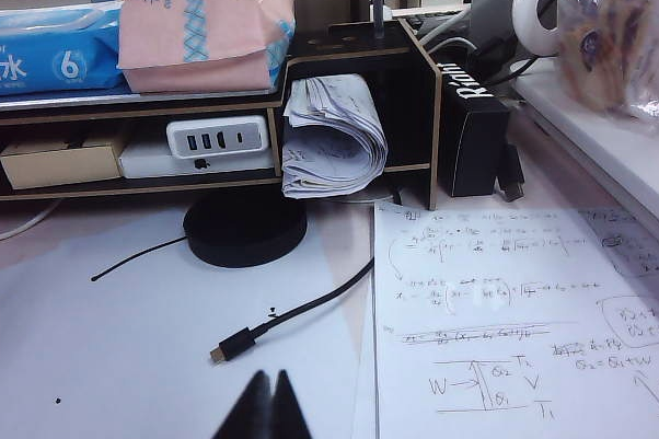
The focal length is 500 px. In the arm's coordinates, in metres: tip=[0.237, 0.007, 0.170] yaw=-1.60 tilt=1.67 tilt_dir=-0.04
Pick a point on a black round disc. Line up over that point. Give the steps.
Black round disc: at (244, 231)
Where the gripper would land: below the image
Error right in the image ≈ -0.065 m
Error up in the image ≈ 0.259 m
Image right, in the arm's axes = (cos(yaw), sin(yaw)) = (cos(-1.60), sin(-1.60)) = (-0.029, -1.000)
Image up, in the arm's axes = (-sin(yaw), cos(yaw)) = (1.000, -0.029)
Move = error right × image right + error up × image up = -0.065 × (-0.029, -1.000) + 0.259 × (1.000, -0.029) = (0.261, 0.057) m
Goal = tip + move = (0.237, 0.007) + (0.261, 0.057) = (0.498, 0.064) m
Distance to move = √(0.261² + 0.057²) = 0.267 m
Lined up to begin with (within 0.02 m)? 0.267 ≥ 0.02, so no
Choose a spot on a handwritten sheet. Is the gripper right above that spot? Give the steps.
Handwritten sheet: at (513, 327)
Where the gripper would land: below the image
Error right in the image ≈ 0.112 m
Error up in the image ≈ 0.169 m
Image right, in the arm's axes = (cos(yaw), sin(yaw)) = (cos(-1.60), sin(-1.60)) = (-0.029, -1.000)
Image up, in the arm's axes = (-sin(yaw), cos(yaw)) = (1.000, -0.029)
Move = error right × image right + error up × image up = 0.112 × (-0.029, -1.000) + 0.169 × (1.000, -0.029) = (0.166, -0.117) m
Goal = tip + move = (0.237, 0.007) + (0.166, -0.117) = (0.403, -0.110) m
Distance to move = √(0.166² + (-0.117)²) = 0.203 m
Lined up (within 0.02 m)? 0.203 ≥ 0.02, so no
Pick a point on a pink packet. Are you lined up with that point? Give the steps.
Pink packet: at (209, 23)
Where the gripper would land: below the image
Error right in the image ≈ -0.075 m
Error up in the image ≈ 0.299 m
Image right, in the arm's axes = (cos(yaw), sin(yaw)) = (cos(-1.60), sin(-1.60)) = (-0.029, -1.000)
Image up, in the arm's axes = (-sin(yaw), cos(yaw)) = (1.000, -0.029)
Move = error right × image right + error up × image up = -0.075 × (-0.029, -1.000) + 0.299 × (1.000, -0.029) = (0.301, 0.066) m
Goal = tip + move = (0.237, 0.007) + (0.301, 0.066) = (0.538, 0.073) m
Distance to move = √(0.301² + 0.066²) = 0.308 m
Lined up (within 0.02 m)? 0.308 ≥ 0.02, so no
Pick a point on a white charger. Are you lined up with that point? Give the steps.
White charger: at (217, 138)
Where the gripper would land: below the image
Error right in the image ≈ -0.083 m
Error up in the image ≈ 0.296 m
Image right, in the arm's axes = (cos(yaw), sin(yaw)) = (cos(-1.60), sin(-1.60)) = (-0.029, -1.000)
Image up, in the arm's axes = (-sin(yaw), cos(yaw)) = (1.000, -0.029)
Move = error right × image right + error up × image up = -0.083 × (-0.029, -1.000) + 0.296 × (1.000, -0.029) = (0.298, 0.074) m
Goal = tip + move = (0.237, 0.007) + (0.298, 0.074) = (0.535, 0.081) m
Distance to move = √(0.298² + 0.074²) = 0.307 m
Lined up (within 0.02 m)? 0.307 ≥ 0.02, so no
